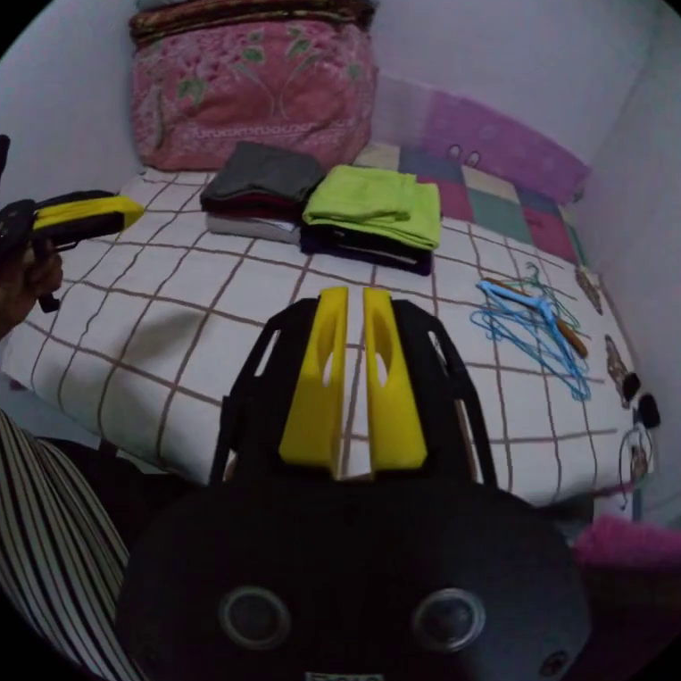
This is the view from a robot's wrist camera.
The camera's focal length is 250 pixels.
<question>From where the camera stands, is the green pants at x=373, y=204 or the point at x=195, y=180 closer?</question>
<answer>green pants at x=373, y=204</answer>
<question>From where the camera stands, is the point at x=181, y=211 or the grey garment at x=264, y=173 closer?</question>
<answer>grey garment at x=264, y=173</answer>
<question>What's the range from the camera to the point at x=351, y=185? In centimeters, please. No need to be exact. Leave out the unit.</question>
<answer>49</answer>
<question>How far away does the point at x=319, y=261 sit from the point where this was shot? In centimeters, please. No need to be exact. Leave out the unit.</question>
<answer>54</answer>
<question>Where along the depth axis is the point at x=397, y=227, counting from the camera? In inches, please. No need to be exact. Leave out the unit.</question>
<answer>18</answer>
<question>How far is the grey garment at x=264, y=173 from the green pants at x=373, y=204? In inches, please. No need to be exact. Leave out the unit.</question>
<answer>10</answer>
